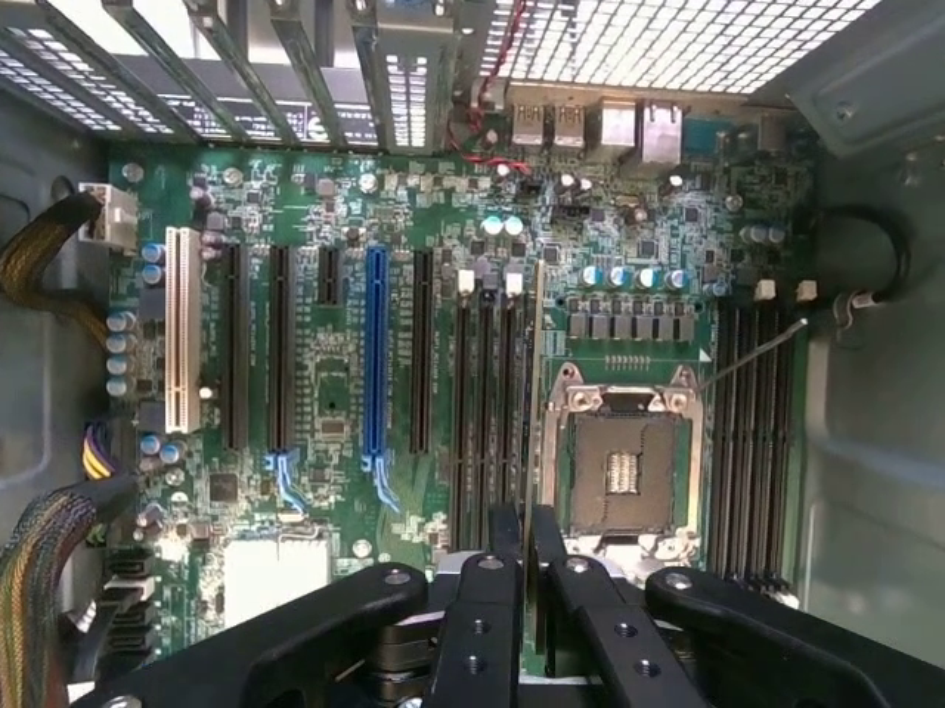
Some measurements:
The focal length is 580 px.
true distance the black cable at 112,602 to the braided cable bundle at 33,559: 2.8 inches.
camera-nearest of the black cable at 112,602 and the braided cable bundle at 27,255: The braided cable bundle.
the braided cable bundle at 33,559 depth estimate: 6.9 inches.
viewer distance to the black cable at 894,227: 9.0 inches.
